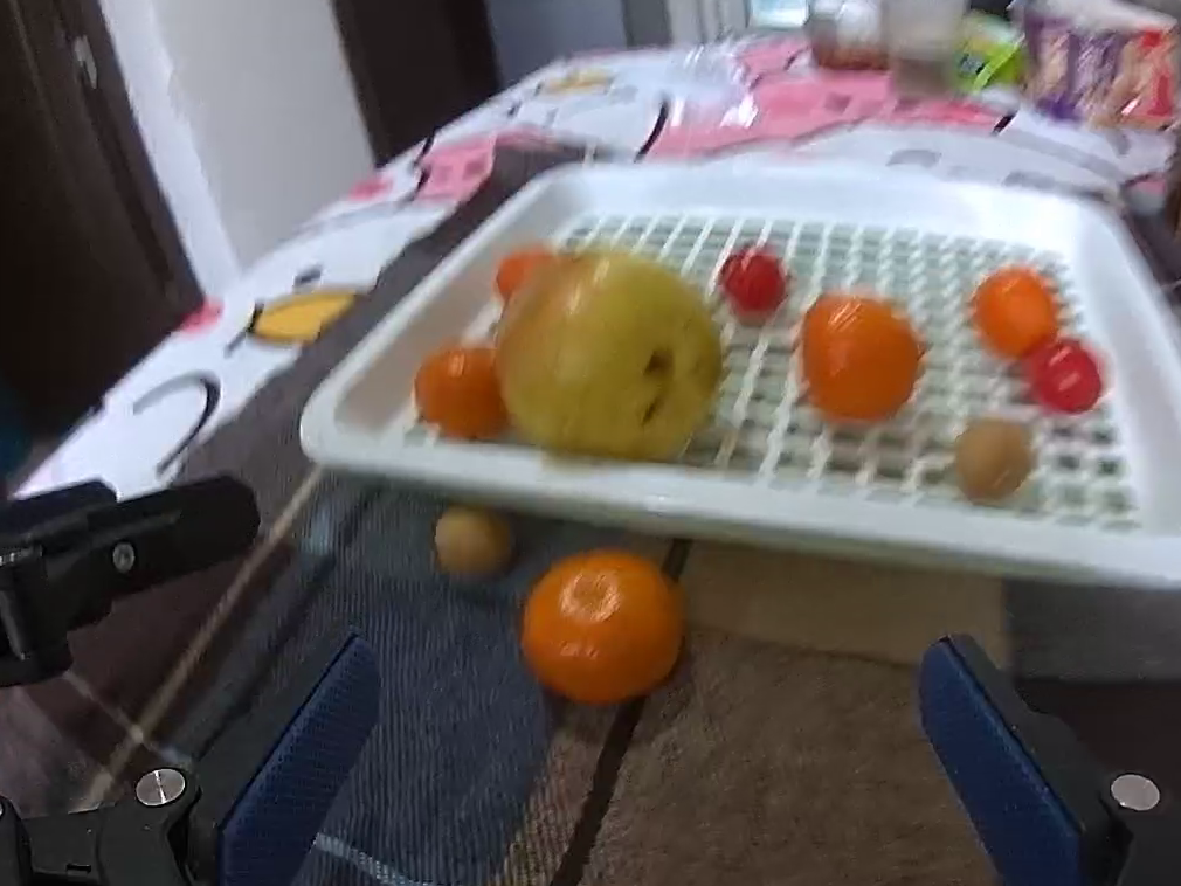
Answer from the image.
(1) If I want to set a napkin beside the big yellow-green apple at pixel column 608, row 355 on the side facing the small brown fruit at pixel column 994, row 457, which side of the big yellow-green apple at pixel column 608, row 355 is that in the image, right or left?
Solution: Right.
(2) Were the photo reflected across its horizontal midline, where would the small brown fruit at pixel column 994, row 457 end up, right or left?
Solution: Right.
